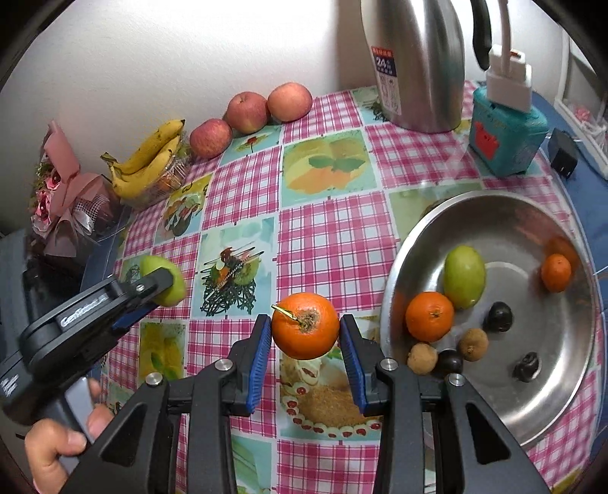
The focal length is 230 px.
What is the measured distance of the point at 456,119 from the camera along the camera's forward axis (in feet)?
0.724

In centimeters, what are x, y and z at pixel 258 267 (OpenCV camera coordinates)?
(-4.8, 0.7, 25.2)

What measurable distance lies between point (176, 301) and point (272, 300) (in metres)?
0.096

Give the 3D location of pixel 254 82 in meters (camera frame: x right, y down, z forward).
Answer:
(-0.087, -0.322, 0.322)

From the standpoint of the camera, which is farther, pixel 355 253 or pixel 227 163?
pixel 227 163

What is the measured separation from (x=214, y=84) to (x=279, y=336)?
0.443 m

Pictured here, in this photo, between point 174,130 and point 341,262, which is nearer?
point 341,262

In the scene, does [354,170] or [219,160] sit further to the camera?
[219,160]

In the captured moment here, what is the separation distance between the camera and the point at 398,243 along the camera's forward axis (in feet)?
0.685

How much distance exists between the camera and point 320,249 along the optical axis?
0.235 meters

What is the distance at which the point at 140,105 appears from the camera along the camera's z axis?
1.031ft

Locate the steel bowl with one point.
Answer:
(547,414)

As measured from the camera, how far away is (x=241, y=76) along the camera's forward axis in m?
0.308

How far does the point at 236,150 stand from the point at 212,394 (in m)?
0.390

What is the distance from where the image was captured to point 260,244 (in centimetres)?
26.4

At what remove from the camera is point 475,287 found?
14.1 cm

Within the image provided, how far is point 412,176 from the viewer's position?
8.98 inches

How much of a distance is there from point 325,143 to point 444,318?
259 mm
